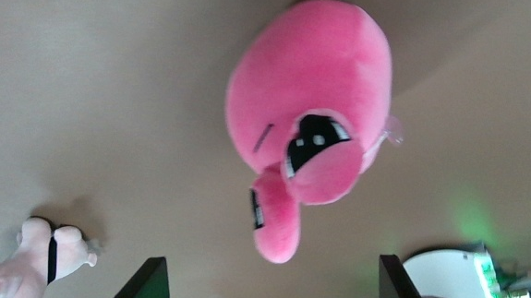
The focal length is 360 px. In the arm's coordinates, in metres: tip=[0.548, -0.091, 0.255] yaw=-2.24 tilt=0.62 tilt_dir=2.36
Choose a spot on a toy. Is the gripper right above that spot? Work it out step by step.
Toy: at (310, 110)
Where the gripper would land: (294, 100)
Offset right in the picture ≈ 0.012 m
Offset up in the picture ≈ 0.002 m
Picture right, in the arm's axes = (cos(yaw), sin(yaw)) = (cos(-2.24), sin(-2.24)) = (-0.620, -0.784)
Picture up, in the arm's axes = (-sin(yaw), cos(yaw)) = (0.784, -0.620)
Move = offset right × picture right + offset up × picture up = 0.012 × (-0.620, -0.784) + 0.002 × (0.784, -0.620) = (-0.006, -0.011) m
Target = tip + move = (0.548, -0.091) + (-0.006, -0.011) = (0.542, -0.102) m
Length of the move = √((-0.006)² + (-0.011)²) = 0.013 m
Lined up (within 0.02 m)? 0.013 < 0.02, so yes
